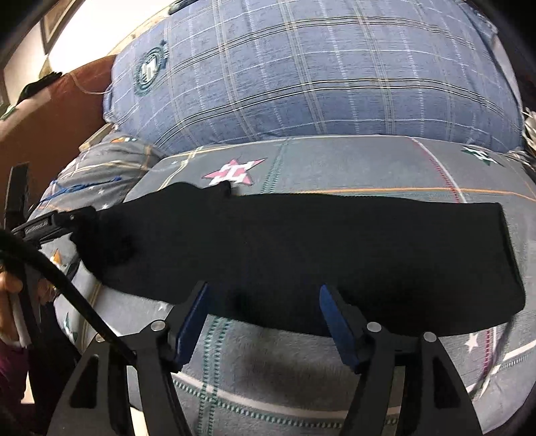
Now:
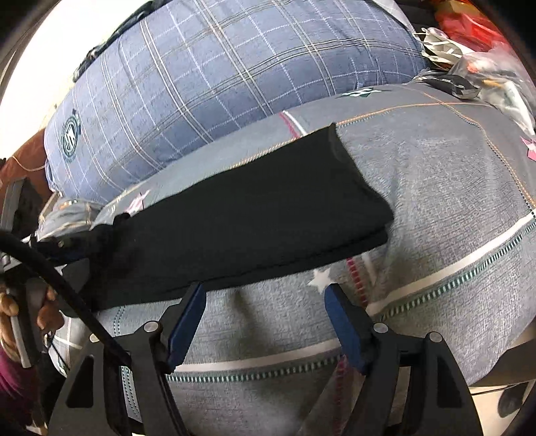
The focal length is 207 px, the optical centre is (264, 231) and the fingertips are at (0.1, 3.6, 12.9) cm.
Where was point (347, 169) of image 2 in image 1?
[508, 256]
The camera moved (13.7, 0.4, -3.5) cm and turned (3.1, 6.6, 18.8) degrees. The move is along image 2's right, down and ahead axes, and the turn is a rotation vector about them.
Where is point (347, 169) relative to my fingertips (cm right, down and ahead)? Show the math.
Same point in image 1: (508, 256)
Lens distortion: too large to triangulate
Depth by eye ≈ 12.8 cm
Right of the camera ≈ 5.6 cm
Down from the camera ≈ -4.2 cm
From the fingertips = (right, down, depth) - fingertips = (5.6, -4.2, 12.8) - (0.1, 3.6, 12.9) = (5.5, -7.8, -0.1) cm
Between the fingers? no
